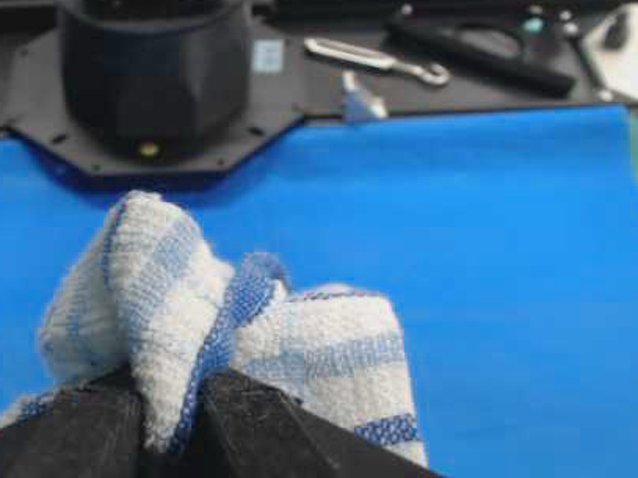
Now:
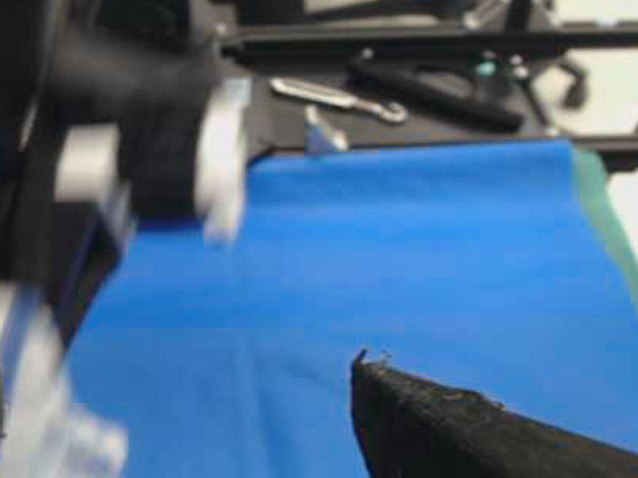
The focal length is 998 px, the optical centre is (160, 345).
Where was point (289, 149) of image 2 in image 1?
[324, 117]
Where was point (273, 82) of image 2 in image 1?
[308, 42]
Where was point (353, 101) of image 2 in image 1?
[392, 62]
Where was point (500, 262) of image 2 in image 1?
[549, 241]
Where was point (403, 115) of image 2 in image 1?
[446, 77]
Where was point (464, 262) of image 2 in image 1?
[511, 241]
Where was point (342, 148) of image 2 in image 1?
[381, 115]
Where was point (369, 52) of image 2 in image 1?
[408, 8]
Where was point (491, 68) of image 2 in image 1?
[539, 24]
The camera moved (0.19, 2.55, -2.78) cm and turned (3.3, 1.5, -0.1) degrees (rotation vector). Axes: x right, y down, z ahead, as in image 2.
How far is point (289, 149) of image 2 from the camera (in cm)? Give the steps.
In image 1: (324, 117)
Lens distortion: small
Corrected for the turn = (324, 117) rotated by (-3.3, -1.5, 0.1) degrees = (296, 178)
Disparity in y = 178 - 149 = 29 px
Pixels from centre = 178 - 345 = -167 px
Depth = (focal length × move down - pixels from centre × move ahead) / disparity = (998 × 2.55 - (-167) × (-2.78)) / 29 = (2544.9 - 464.26) / 29 = 2080.64 / 29 = 71.7 cm
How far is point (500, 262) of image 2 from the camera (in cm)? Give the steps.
In image 1: (549, 241)
Lens distortion: small
Corrected for the turn = (549, 241) rotated by (-3.3, -1.5, 0.1) degrees = (518, 300)
Disparity in y = 300 - 262 = 38 px
Pixels from centre = 300 - 345 = -45 px
Depth = (focal length × move down - pixels from centre × move ahead) / disparity = (998 × 2.55 - (-45) × (-2.78)) / 38 = (2544.9 - 125.1) / 38 = 2419.8 / 38 = 63.7 cm
